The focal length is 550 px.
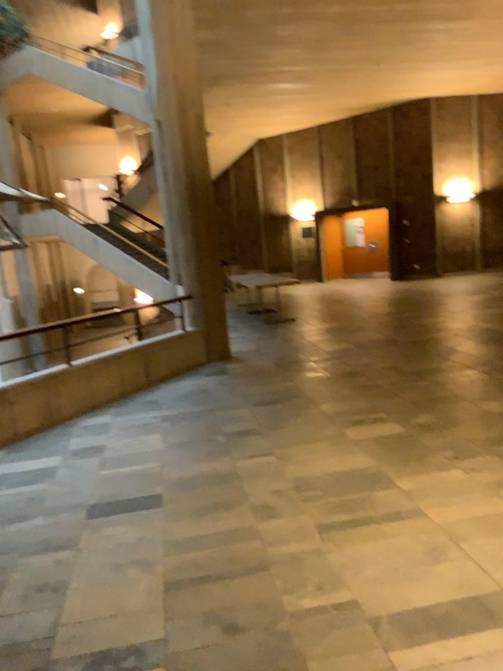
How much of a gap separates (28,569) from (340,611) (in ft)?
5.16

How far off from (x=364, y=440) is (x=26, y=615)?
244 centimetres

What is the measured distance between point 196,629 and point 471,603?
1120 millimetres

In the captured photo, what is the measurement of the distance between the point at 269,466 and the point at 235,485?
32 cm

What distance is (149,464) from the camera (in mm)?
3990

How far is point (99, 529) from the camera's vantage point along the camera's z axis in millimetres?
3111

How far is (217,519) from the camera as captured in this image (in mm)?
3100

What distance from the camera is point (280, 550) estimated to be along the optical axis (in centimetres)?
273

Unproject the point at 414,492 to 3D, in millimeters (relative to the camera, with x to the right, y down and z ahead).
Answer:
(929, 916, 3191)

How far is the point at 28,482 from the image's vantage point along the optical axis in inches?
151

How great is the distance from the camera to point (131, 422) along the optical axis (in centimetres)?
499

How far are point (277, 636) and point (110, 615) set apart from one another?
2.44 ft

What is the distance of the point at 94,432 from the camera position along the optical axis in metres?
4.82

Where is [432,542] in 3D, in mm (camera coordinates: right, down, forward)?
(871, 1013, 2686)

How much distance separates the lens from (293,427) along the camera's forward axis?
4406 millimetres

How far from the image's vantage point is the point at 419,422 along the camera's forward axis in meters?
4.26

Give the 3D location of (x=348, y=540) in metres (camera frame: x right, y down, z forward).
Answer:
(0.48, 1.03, 2.77)
